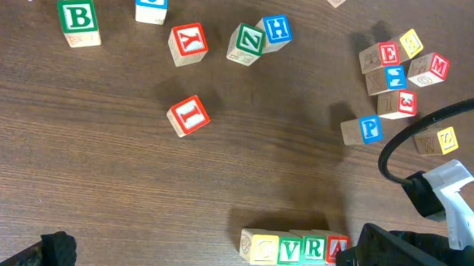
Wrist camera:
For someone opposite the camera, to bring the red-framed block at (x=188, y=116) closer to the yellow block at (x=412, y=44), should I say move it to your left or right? Left.
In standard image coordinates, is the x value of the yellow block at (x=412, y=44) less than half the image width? No.
